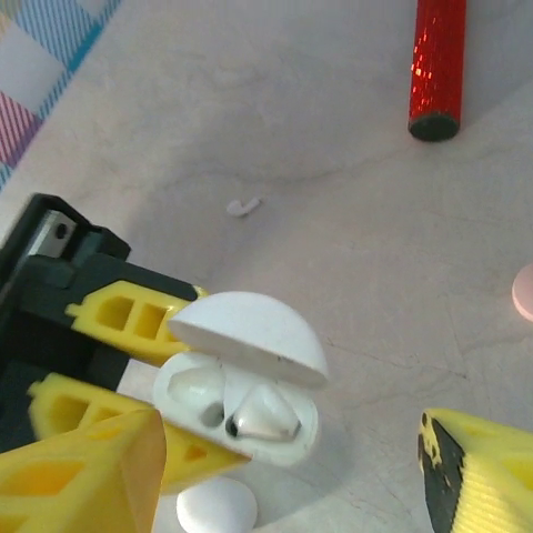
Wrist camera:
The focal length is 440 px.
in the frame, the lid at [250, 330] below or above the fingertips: Above.
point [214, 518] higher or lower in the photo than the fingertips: Lower.
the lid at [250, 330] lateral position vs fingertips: 0.010 meters left.
